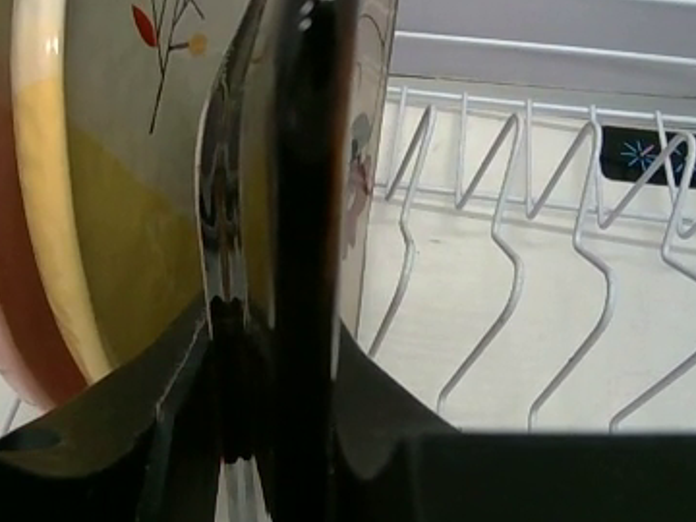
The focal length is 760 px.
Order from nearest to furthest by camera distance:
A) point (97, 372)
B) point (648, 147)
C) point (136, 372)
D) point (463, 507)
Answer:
point (463, 507), point (136, 372), point (97, 372), point (648, 147)

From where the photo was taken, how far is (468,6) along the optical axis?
370mm

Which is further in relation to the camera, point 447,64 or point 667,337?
point 447,64

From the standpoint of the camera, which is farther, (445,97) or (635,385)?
(445,97)

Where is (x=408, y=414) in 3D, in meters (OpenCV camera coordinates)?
(0.007, 0.017, 0.087)

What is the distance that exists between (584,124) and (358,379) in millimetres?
298

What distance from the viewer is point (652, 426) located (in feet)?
0.973

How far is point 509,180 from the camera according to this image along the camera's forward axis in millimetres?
347

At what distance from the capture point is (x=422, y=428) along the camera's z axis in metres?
0.082

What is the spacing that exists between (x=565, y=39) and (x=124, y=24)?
0.276m

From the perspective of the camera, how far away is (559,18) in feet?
1.223

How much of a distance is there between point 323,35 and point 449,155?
28.9 centimetres

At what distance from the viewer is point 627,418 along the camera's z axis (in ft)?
0.976

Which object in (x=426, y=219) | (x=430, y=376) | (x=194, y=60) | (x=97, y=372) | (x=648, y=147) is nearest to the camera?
(x=97, y=372)

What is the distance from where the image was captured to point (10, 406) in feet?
0.910

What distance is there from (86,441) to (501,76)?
13.84 inches

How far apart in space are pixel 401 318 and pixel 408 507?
27.8 centimetres

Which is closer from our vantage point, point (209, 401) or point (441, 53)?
point (209, 401)

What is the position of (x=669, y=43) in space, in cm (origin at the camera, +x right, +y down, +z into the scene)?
(16.1, -10.9, 38.3)

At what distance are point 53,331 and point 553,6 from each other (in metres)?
0.299

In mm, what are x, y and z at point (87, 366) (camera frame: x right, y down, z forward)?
(-55, 22, 156)

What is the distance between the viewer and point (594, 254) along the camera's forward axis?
33.5 cm

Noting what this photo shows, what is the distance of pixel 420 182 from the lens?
0.349 meters
